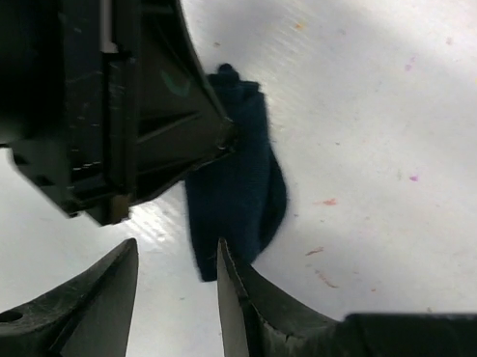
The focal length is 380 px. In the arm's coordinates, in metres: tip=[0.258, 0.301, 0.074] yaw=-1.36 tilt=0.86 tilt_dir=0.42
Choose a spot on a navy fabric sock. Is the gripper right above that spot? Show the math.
Navy fabric sock: pixel (236, 196)
Spot straight below the gripper: (203, 234)
Error right in the picture ~ 0.018 m
Error up in the picture ~ 0.021 m
Picture right, in the arm's axes = (cos(yaw), sin(yaw)) = (cos(-1.36), sin(-1.36)) = (0.209, -0.978)
Picture up, in the arm's axes = (-sin(yaw), cos(yaw)) = (0.978, 0.209)
Move = error right * picture right + error up * picture up = 0.018 * (0.209, -0.978) + 0.021 * (0.978, 0.209) = (0.024, -0.013) m
New position = tip + move = (0.258, 0.301) + (0.024, -0.013) = (0.282, 0.288) m
Distance to move = sqrt(0.024**2 + (-0.013)**2) = 0.027 m
Lined up (within 0.02 m)? 0.027 >= 0.02, so no
